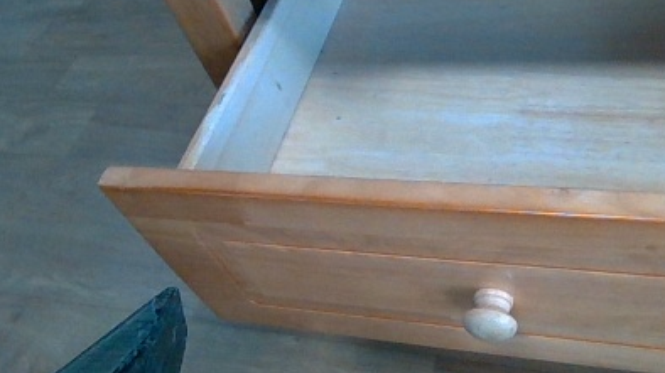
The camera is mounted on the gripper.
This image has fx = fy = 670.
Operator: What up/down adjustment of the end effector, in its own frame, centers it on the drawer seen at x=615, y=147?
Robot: Move the gripper 126 millimetres down.
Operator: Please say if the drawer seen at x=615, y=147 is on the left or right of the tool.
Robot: Going by the photo, right.
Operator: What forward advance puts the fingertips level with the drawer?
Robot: About 271 millimetres.
